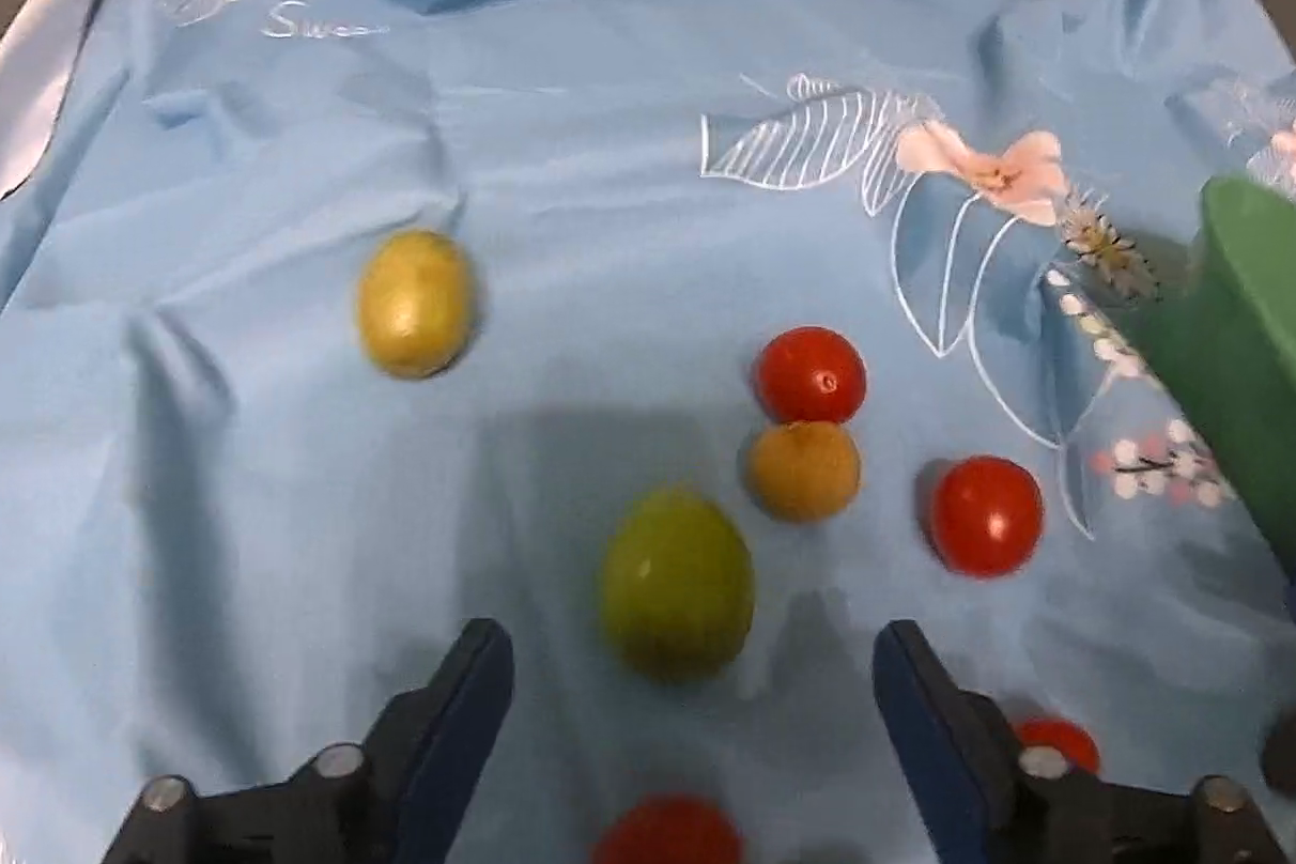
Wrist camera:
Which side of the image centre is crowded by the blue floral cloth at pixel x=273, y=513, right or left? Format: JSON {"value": "left"}
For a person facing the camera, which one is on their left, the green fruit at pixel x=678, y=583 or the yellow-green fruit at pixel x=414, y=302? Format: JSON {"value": "the green fruit"}
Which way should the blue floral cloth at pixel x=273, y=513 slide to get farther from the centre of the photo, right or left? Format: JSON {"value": "left"}
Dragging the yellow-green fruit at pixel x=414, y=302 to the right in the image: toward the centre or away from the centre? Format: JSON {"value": "toward the centre"}
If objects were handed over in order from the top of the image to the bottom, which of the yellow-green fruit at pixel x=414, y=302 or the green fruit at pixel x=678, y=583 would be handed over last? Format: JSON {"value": "the green fruit"}
